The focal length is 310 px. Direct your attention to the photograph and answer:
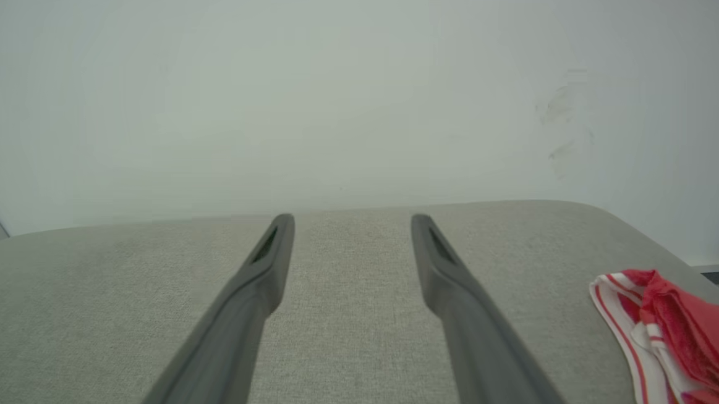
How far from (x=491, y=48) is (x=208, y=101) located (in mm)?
535

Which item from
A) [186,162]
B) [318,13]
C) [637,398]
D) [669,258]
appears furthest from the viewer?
[186,162]

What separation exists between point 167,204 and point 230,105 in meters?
0.29

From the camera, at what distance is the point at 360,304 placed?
10.98 inches

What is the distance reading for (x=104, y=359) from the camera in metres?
0.24

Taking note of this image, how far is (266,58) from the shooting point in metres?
0.56

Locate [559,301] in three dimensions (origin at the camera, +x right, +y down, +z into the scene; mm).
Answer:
(177, 89, 270)

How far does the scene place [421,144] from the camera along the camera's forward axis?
1.986 feet

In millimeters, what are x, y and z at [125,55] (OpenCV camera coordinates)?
(-456, -287, 565)

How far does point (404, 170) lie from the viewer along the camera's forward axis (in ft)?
2.06

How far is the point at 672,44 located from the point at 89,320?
92.8cm

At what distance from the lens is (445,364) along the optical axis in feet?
0.73

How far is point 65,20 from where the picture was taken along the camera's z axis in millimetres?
545

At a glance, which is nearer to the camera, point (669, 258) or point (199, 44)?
point (669, 258)

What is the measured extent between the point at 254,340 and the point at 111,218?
87.7 cm

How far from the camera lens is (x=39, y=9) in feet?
1.76

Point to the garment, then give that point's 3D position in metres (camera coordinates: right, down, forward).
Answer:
[684, 339], at (0.235, 0.099, 0.212)

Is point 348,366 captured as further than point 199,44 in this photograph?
No
